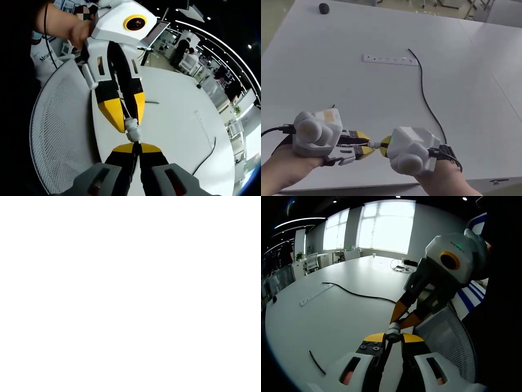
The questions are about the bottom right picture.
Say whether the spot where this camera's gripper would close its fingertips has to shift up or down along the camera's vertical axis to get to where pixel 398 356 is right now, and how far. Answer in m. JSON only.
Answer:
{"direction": "down", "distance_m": 0.136}

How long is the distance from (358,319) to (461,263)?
0.36 metres

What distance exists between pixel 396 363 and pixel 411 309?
27.9cm

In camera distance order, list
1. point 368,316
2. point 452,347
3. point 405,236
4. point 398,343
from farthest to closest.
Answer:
point 405,236, point 368,316, point 398,343, point 452,347

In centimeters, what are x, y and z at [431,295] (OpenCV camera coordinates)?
(6.3, 0.2, 13.4)

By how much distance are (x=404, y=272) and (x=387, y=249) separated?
1689mm

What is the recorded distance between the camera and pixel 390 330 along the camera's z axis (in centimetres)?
11.5

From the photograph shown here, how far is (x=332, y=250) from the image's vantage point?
2.79 metres

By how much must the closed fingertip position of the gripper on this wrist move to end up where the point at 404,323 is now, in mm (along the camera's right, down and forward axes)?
(15, -12, 22)

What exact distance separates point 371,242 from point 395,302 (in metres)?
2.59

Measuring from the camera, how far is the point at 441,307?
0.415 ft

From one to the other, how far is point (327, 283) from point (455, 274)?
0.73 metres

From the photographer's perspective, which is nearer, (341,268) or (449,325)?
(449,325)

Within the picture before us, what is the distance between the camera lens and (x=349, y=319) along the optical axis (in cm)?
31.6

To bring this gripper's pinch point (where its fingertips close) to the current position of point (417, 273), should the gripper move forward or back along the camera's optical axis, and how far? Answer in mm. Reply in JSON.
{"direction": "forward", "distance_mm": 25}

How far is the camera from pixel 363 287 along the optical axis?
0.55 meters

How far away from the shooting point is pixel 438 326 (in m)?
0.24

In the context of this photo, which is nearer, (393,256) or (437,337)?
(437,337)

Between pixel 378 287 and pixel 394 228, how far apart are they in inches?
88.39

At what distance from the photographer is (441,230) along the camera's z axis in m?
1.48

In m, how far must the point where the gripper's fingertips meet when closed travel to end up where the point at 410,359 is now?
0.06

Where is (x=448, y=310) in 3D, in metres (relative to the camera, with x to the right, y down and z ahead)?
(0.171, 0.048, 0.222)

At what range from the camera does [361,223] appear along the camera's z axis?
2.04 m

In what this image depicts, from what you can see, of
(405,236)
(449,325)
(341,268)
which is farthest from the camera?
(405,236)

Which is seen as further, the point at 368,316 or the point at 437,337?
the point at 368,316

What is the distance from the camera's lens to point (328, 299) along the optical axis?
383mm

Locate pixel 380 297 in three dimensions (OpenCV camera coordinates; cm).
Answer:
(-7.0, 1.5, 48.4)
